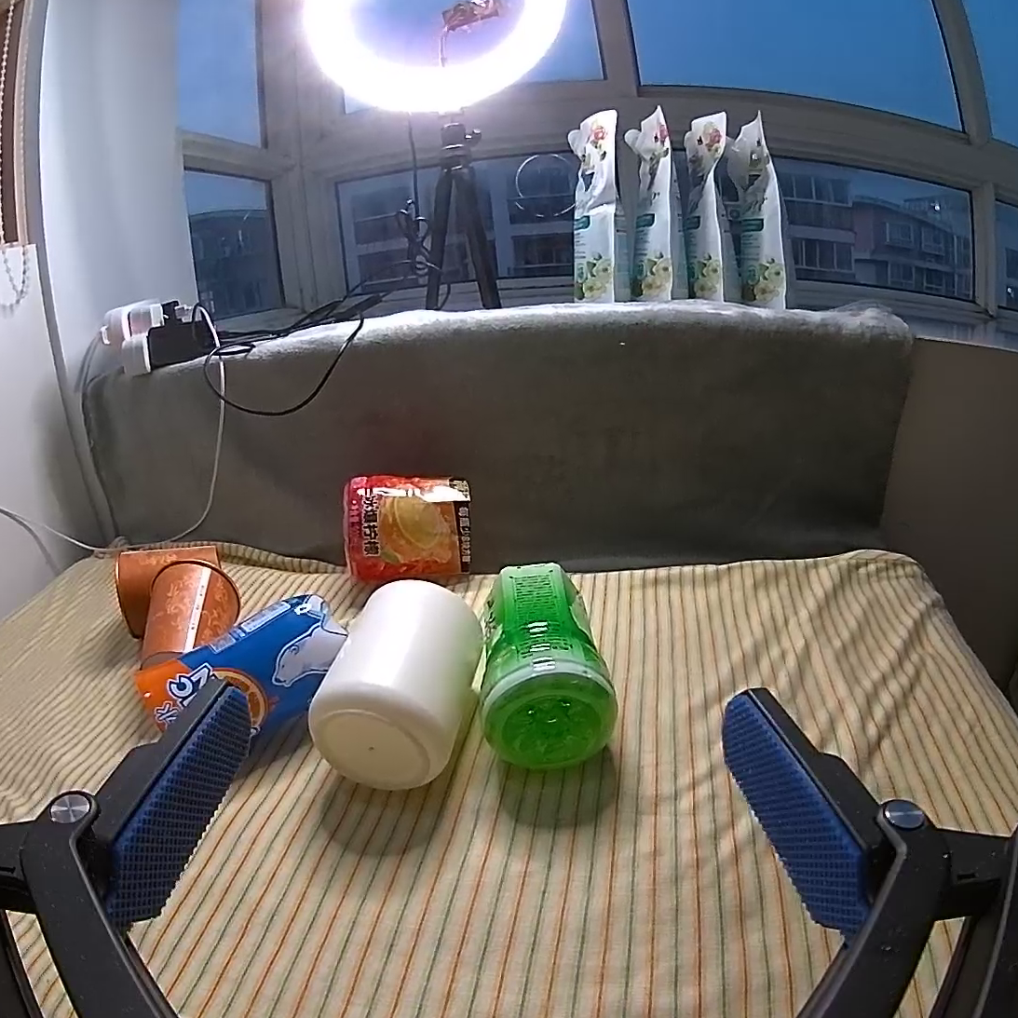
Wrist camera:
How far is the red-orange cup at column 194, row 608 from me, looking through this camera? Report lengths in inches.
13 in
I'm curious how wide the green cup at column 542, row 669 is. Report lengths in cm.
6 cm
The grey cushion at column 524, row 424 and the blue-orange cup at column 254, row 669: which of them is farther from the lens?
the grey cushion
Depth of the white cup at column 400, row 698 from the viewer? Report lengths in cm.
24 cm
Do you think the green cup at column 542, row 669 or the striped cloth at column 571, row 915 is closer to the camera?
the striped cloth
